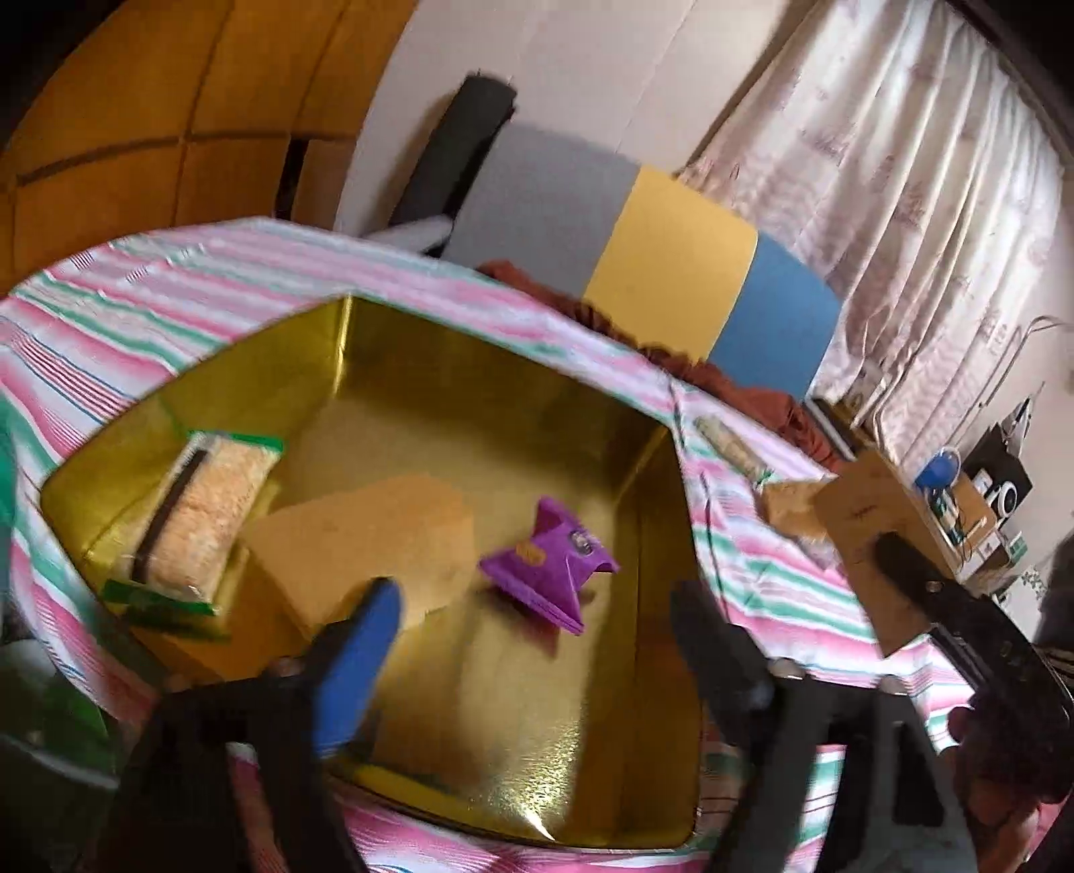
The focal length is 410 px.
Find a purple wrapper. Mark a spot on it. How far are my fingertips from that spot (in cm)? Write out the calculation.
Where the fingertips would meet: at (532, 576), depth ≈ 13.1 cm
Purple wrapper: at (548, 561), depth ≈ 18.2 cm
Forward = object depth - fingertip depth = 18.2 - 13.1 = 5.1 cm
Right of the fingertips ≈ 0.7 cm
Down from the fingertips ≈ 0.7 cm
Distance = √(forward² + right² + down²) = √(5.1² + 0.7² + 0.7²) = 5.2 cm
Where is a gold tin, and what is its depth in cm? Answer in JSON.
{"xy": [538, 417], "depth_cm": 31.4}
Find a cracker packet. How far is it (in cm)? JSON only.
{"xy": [202, 511], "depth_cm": 13.3}
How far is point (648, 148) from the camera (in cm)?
93.1
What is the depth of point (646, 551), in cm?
24.5
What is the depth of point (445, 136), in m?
0.84
